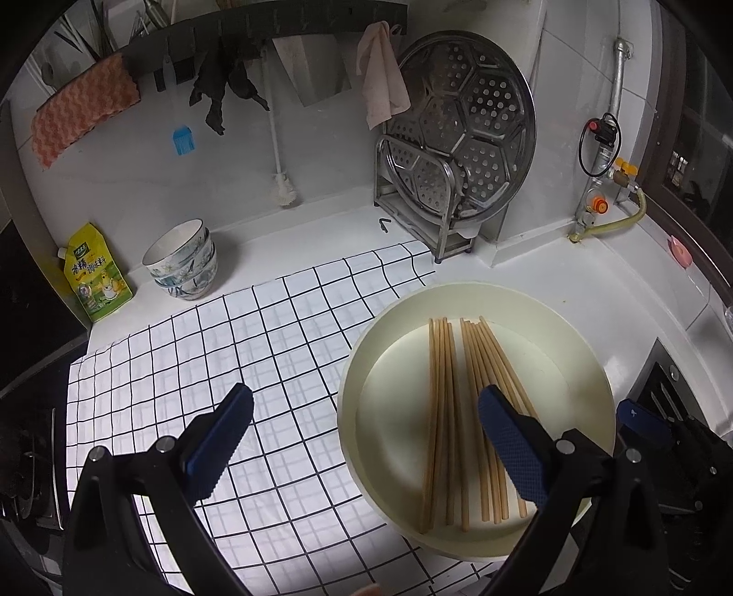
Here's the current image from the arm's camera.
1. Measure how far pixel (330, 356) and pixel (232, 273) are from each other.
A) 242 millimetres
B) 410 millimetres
A) 242 millimetres
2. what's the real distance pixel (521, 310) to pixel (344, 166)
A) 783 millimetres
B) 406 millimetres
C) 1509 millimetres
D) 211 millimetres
B) 406 millimetres
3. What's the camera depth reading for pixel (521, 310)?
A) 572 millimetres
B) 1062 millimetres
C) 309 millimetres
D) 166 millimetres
C) 309 millimetres
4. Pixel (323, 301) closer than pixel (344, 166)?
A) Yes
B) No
A) Yes
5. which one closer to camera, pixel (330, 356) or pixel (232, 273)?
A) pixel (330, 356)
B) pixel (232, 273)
A) pixel (330, 356)
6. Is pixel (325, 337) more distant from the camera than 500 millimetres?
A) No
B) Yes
A) No
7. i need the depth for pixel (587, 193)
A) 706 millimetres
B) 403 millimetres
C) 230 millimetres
B) 403 millimetres
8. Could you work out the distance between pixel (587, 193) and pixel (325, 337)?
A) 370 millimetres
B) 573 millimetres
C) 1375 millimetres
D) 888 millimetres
B) 573 millimetres
